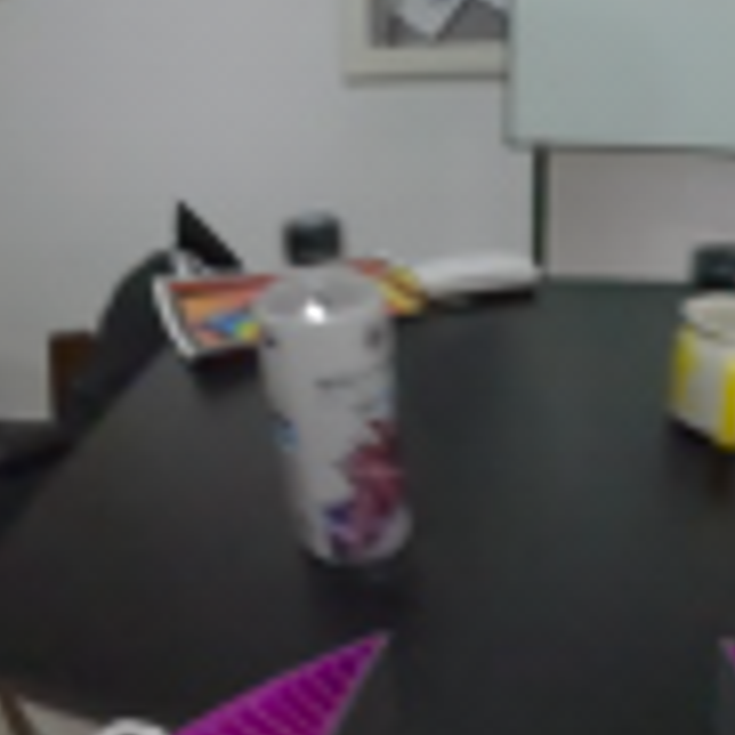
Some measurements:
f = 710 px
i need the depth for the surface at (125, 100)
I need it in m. The depth is 1.568 m.
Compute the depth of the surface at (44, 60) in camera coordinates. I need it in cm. Looks like 156.1 cm.
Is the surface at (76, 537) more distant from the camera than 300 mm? Yes.
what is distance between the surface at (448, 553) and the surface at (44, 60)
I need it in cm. Somewhere around 173.7 cm.
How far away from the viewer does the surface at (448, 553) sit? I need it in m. I'd say 0.394 m.
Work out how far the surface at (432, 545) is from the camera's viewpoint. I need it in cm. 40.3 cm or so.
